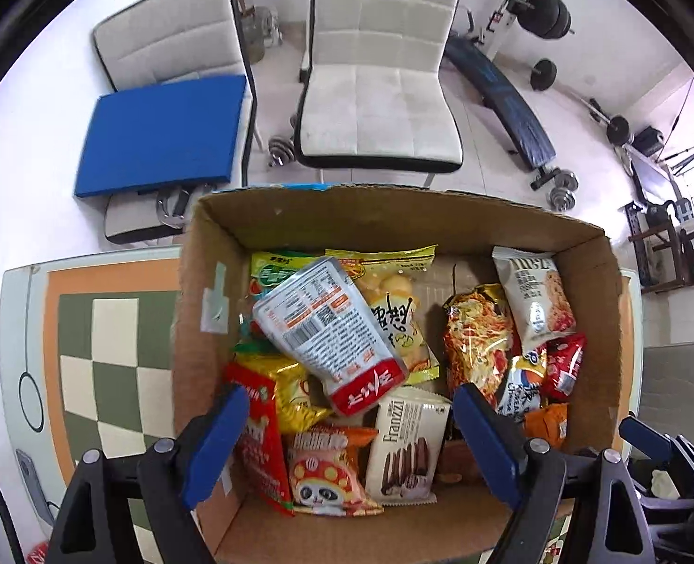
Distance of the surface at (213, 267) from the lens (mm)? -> 182
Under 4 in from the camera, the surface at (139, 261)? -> No.
